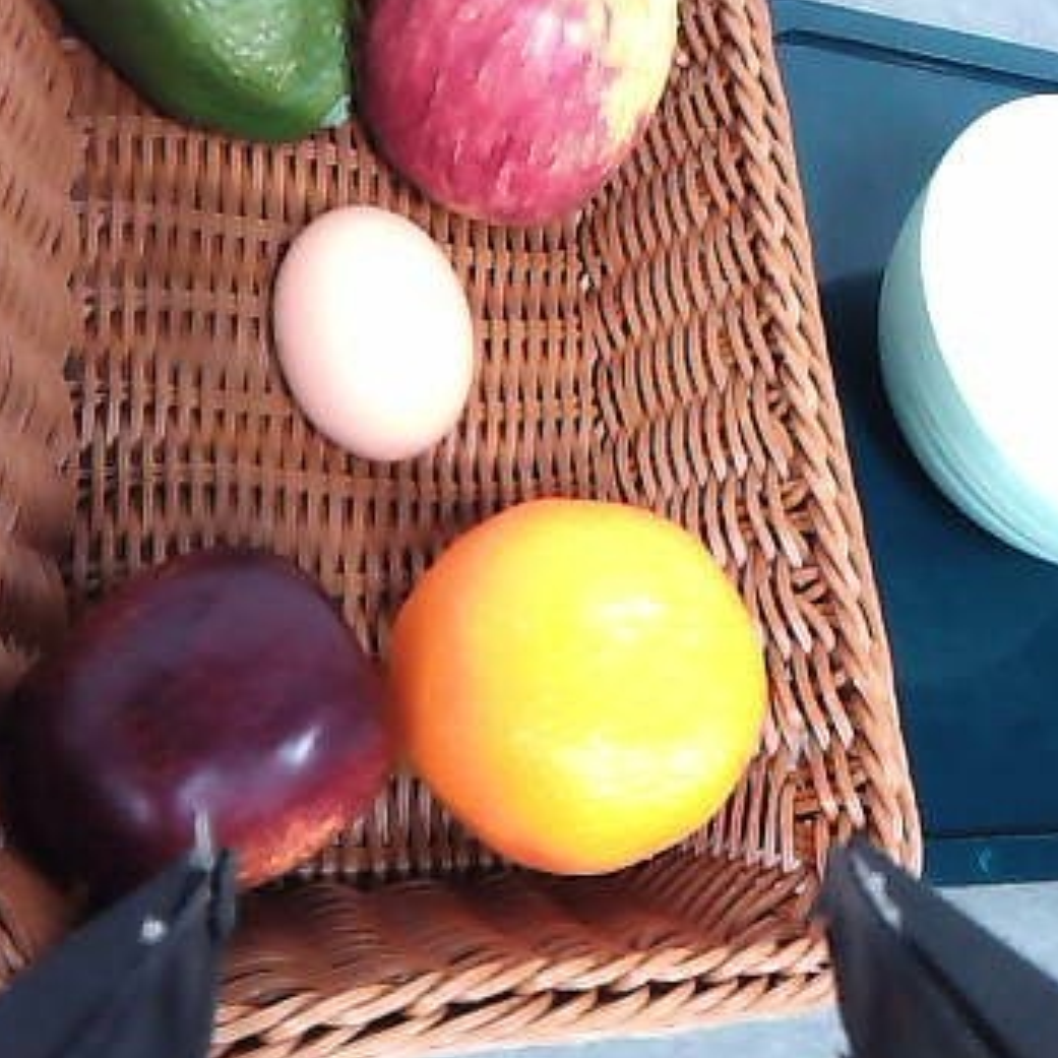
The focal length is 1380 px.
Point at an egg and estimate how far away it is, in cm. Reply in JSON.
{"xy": [370, 309], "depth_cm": 29.7}
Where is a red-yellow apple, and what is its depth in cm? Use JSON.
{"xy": [525, 13], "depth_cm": 29.8}
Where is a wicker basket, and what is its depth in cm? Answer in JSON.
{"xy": [86, 419], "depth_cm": 30.5}
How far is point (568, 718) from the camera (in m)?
0.260
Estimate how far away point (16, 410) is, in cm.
27.3
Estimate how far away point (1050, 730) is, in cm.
39.0
